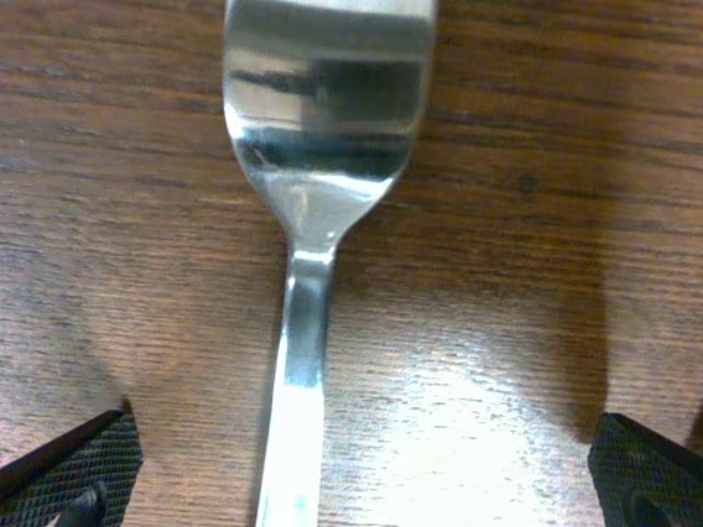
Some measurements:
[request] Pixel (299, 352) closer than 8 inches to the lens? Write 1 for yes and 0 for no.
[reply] 1
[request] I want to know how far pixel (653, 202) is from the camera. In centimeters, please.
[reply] ~8.3 centimeters.
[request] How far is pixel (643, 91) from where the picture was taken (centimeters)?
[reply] ~7.7 centimeters.
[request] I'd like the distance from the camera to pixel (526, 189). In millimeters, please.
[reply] ~83 millimeters.
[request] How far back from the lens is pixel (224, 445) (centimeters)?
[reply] ~10.0 centimeters.
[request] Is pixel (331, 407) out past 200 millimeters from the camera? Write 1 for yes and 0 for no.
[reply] 0
